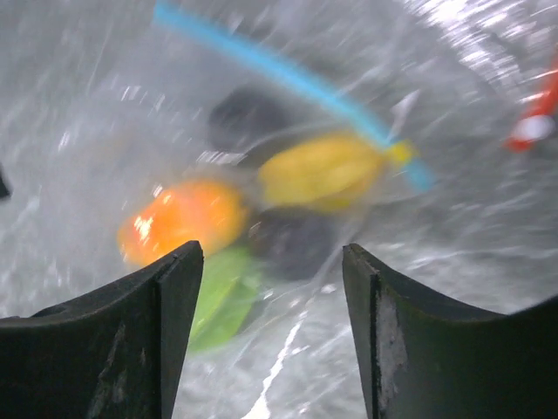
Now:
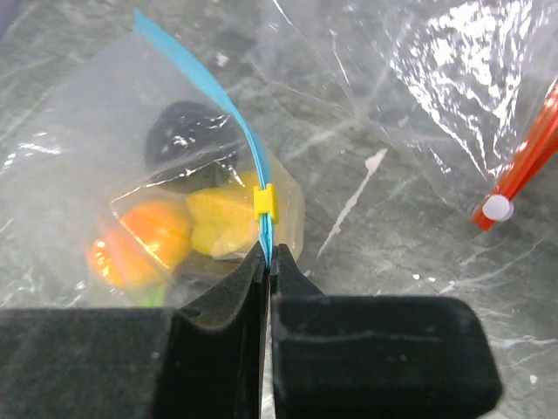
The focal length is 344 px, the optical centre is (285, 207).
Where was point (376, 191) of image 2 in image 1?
[409, 133]
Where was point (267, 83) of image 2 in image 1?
[285, 42]
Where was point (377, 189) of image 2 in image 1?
[410, 131]
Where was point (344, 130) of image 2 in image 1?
[370, 80]
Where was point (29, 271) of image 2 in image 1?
[51, 265]
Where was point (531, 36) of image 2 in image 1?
out of view
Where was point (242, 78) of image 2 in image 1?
[258, 41]
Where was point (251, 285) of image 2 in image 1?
on the gripper
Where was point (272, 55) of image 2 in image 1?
[286, 14]
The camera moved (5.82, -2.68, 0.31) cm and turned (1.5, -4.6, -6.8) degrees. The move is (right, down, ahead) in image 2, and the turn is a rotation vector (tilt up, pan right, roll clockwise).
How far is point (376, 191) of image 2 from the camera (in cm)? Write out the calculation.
Match in image 1: (409, 133)
Lens distortion: small
With the camera's turn undone = (409, 133) rotated by (-1.5, 4.6, 6.8) degrees = (448, 157)
Shift in x = 448 − 376 = 72 px
Pixels from centre = 448 − 285 = 163 px
Depth = (focal length × move right − pixels from centre × move ahead) / shift = (344 × 5.82 − 163 × 0.31) / 72 = (2002.08 − 50.53) / 72 = 1951.55 / 72 = 27.1 cm
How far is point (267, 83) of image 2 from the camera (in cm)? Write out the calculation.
Match in image 1: (285, 42)
Lens distortion: small
With the camera's turn undone = (285, 42) rotated by (-1.5, 4.6, 6.8) degrees = (331, 55)
Shift in x = 331 − 267 = 64 px
Pixels from centre = 331 − 285 = 46 px
Depth = (focal length × move right − pixels from centre × move ahead) / shift = (344 × 5.82 − 46 × 0.31) / 64 = (2002.08 − 14.26) / 64 = 1987.82 / 64 = 31.1 cm
